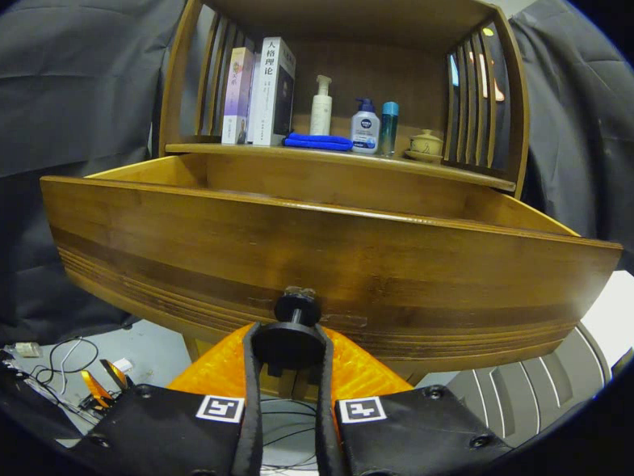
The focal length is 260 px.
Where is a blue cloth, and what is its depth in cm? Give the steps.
Position in the image: (318, 141)
Edges: (284, 139), (353, 145)
Apparent size = sqrt((353 - 284)^2 + (145 - 139)^2) = 69 px
True size ≈ 13.7 cm
Depth = focal length * true size / apparent size = 260 * 13.7 / 69 = 51.6 cm
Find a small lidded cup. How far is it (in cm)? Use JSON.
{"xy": [425, 144], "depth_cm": 51.7}
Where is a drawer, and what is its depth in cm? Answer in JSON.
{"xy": [329, 270], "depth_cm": 14.4}
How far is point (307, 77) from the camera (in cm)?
60.3
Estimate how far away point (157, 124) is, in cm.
78.7
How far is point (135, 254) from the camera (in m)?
0.17
